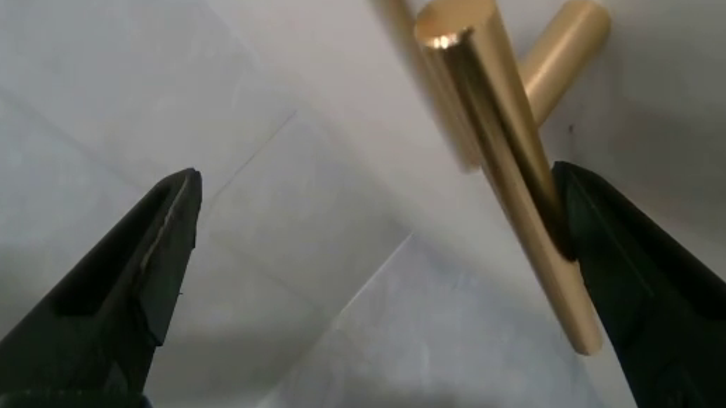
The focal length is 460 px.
In this picture, how far from the camera is pixel column 378, row 265? [mm] A rough figure will do.
956 mm.

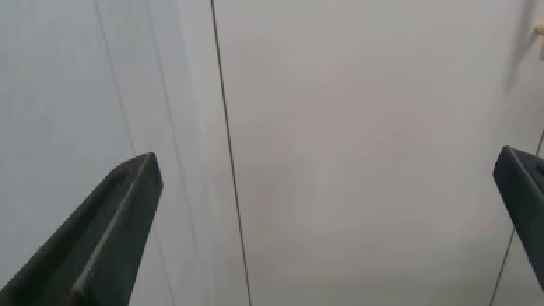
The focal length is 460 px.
In this picture, how far from the camera is pixel column 423, row 178? [mm] A rough figure will do.
688 mm.

